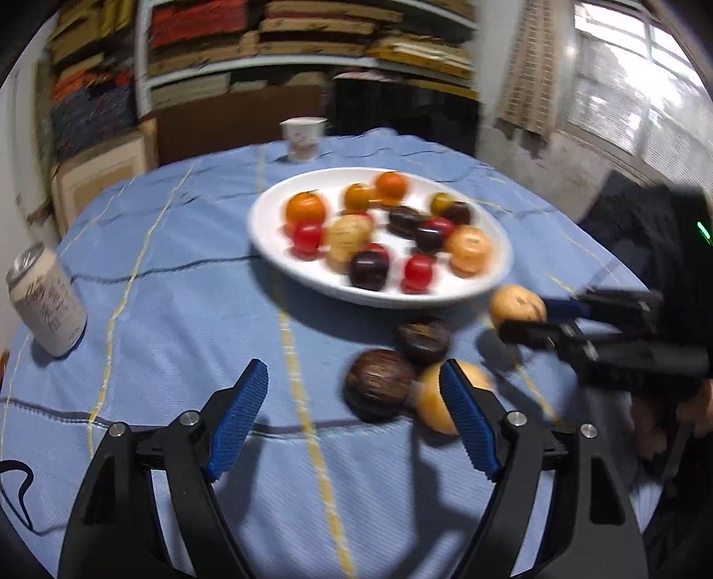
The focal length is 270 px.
1. Would a 0.43 inches slot accommodate the dark fruit at (367, 266) widthwise? Yes or no?
no
2. Of the paper cup at (303, 133) and the dark fruit at (367, 266), which sits deeper in the scene?
paper cup
3. What distance is there between the white plate at (266, 218) and the dark fruit at (367, 266)? Give it in inches. Just the number.
5.1
4. Can you tell how far the white plate at (266, 218) is from the camera? Give it in inches. Just the number.
9.7
